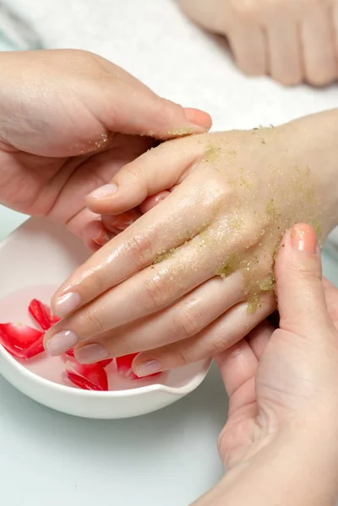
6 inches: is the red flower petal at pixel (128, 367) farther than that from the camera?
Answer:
Yes
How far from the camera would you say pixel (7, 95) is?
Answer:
14.2 inches
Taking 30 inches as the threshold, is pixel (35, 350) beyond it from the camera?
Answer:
No
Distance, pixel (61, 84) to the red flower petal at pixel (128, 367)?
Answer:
4.8 inches
